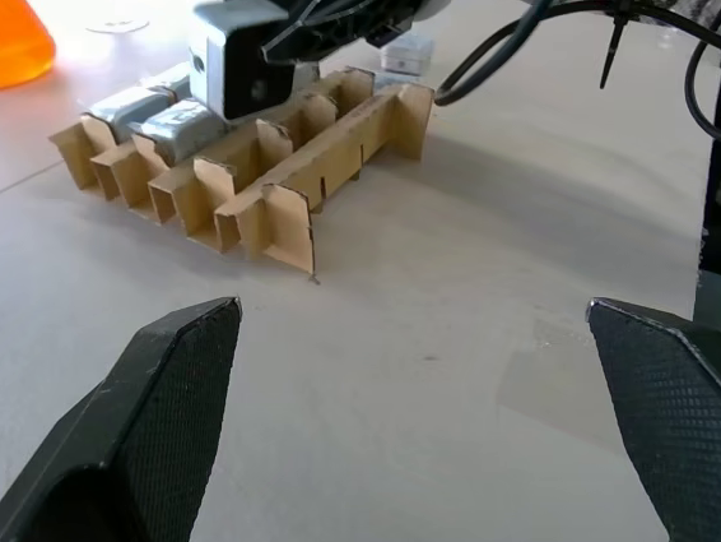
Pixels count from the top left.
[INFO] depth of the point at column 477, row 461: 18.7cm
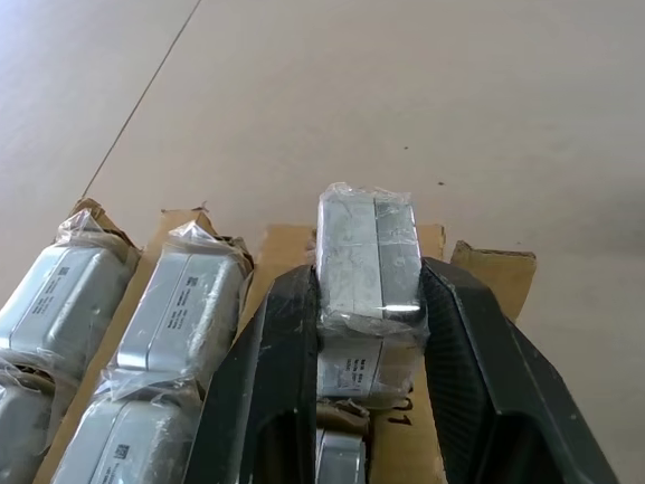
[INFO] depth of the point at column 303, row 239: 15.2cm
